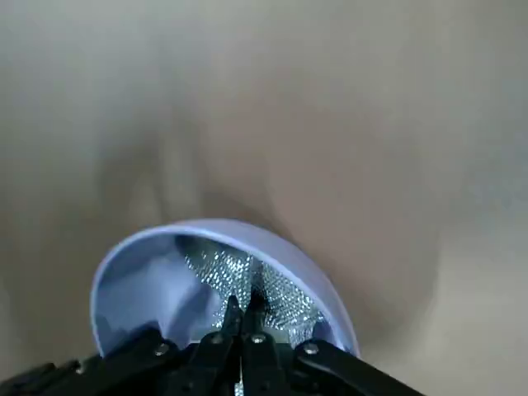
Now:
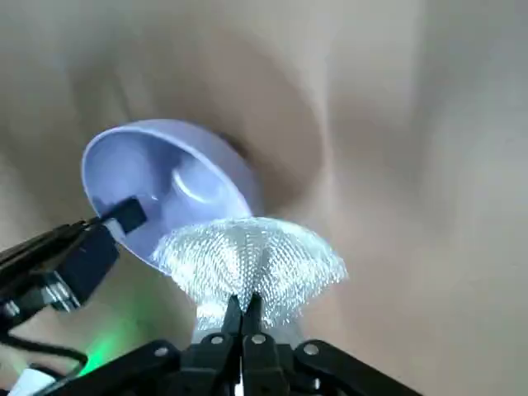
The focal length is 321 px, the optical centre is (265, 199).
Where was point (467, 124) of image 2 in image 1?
out of view
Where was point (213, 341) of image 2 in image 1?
on the gripper
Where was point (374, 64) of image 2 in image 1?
out of view
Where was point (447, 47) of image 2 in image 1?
out of view
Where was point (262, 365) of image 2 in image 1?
on the gripper
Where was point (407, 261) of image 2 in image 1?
out of view
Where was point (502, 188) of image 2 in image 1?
out of view
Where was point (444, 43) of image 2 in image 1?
out of view
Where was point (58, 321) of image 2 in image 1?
out of view
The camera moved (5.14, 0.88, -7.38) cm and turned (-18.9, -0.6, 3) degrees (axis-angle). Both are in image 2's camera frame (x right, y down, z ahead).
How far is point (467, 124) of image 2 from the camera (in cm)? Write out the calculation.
Match in image 1: out of view, so can't triangulate
Depth ~ 19.3 cm
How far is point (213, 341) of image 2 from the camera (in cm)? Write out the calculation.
Match in image 1: it moves with the camera, so can't triangulate
Depth ~ 10.6 cm
